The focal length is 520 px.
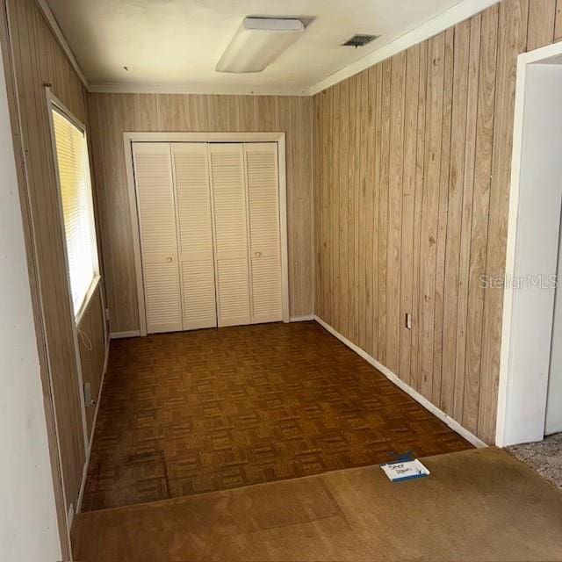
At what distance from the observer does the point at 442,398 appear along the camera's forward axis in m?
3.19

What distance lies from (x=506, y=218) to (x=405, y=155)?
1114 millimetres

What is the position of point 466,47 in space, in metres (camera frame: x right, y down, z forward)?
(0.99, -1.25, 2.76)

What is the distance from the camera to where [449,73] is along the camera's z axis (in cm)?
292

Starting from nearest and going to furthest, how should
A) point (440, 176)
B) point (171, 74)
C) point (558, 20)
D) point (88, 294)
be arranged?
point (558, 20)
point (440, 176)
point (88, 294)
point (171, 74)

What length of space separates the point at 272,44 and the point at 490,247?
72.7 inches

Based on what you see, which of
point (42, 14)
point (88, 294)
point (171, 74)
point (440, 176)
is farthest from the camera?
point (171, 74)

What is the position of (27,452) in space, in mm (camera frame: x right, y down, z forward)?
(-685, 464, 1396)

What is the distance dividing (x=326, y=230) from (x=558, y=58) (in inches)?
118

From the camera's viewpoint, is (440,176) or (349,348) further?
(349,348)

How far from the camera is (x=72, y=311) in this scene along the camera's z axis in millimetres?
2666

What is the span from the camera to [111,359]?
4512 millimetres

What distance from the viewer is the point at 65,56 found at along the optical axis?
3.33m

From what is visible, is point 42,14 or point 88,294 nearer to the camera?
point 42,14

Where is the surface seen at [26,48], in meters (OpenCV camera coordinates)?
(-1.04, -0.95, 2.12)

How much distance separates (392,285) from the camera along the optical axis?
12.4 feet

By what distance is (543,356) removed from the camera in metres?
2.63

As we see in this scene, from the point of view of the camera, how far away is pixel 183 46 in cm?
347

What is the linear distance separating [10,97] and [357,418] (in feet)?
8.43

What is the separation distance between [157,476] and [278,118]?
3.70 meters

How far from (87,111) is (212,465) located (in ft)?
11.2

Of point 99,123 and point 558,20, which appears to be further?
point 99,123

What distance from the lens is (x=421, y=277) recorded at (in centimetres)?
338
